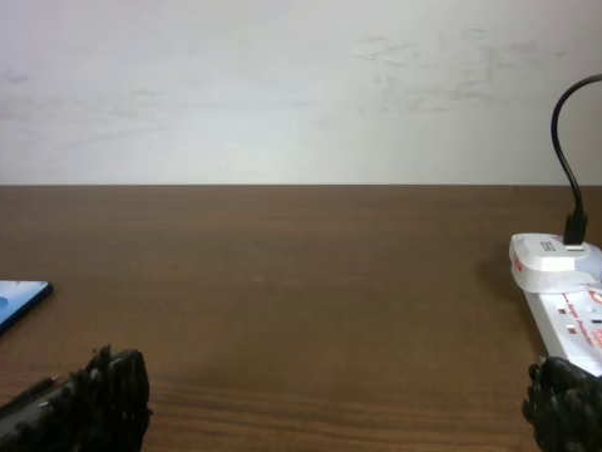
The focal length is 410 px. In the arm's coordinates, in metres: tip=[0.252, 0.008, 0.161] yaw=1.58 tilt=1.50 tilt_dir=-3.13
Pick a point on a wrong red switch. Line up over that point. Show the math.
Wrong red switch: pixel (601, 298)
Where the gripper would land: below the image
Gap right in the image ≈ 0.205 m
Gap up in the image ≈ 0.201 m
Image right, in the arm's axes = (cos(yaw), sin(yaw)) = (cos(1.58), sin(1.58)) = (-0.009, 1.000)
Image up, in the arm's axes = (-sin(yaw), cos(yaw)) = (-1.000, -0.009)
Move = gap right × image right + gap up × image up = 0.205 × (-0.009, 1.000) + 0.201 × (-1.000, -0.009) = (-0.203, 0.203) m
Goal = tip + move = (0.252, 0.008) + (-0.203, 0.203) = (0.049, 0.211) m
Distance to move = √((-0.203)² + 0.203²) = 0.287 m
Lined up to begin with (within 0.02 m)? 0.287 ≥ 0.02, so no
